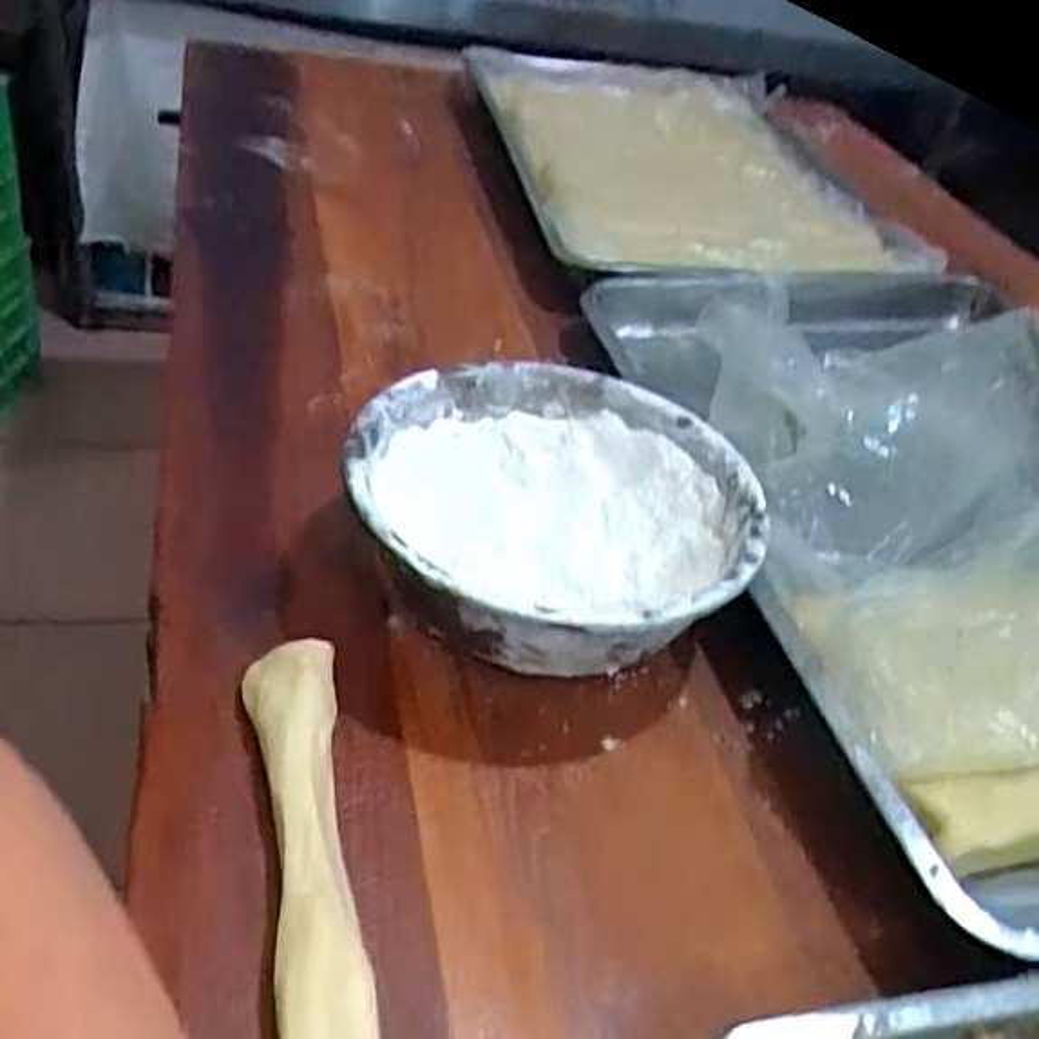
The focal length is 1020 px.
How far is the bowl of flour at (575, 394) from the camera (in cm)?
57.2
